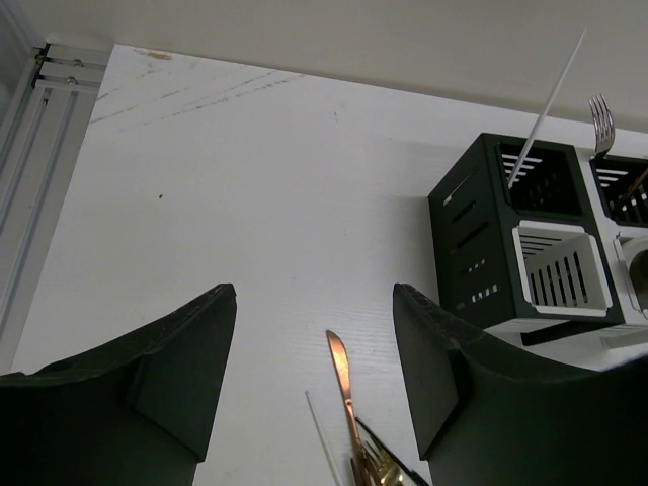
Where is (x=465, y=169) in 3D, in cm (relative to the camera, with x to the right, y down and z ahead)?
(14.7, -8.4, 41.9)

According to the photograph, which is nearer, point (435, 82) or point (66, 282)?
point (66, 282)

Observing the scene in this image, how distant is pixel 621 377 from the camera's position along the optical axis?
3.7cm

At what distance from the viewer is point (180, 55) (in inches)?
20.28

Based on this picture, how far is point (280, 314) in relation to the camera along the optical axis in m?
0.413

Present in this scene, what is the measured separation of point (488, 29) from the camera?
48.4cm

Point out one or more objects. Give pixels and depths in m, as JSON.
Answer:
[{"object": "small brownish stain", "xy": [154, 54], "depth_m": 0.508}]

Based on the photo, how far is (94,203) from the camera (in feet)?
1.375

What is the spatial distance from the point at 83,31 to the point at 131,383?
1.891 ft

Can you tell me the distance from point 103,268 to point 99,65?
28.5 cm

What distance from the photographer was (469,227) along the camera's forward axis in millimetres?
403

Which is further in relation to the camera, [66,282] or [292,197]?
[292,197]

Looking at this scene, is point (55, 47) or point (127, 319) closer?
point (127, 319)

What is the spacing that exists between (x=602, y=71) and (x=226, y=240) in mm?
558

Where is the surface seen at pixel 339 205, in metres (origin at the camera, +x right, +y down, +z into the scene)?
(0.015, -0.052, 0.476)

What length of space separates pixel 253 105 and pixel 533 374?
1.657ft

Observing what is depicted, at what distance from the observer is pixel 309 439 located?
1.221 ft

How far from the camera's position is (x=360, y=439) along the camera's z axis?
0.380 meters
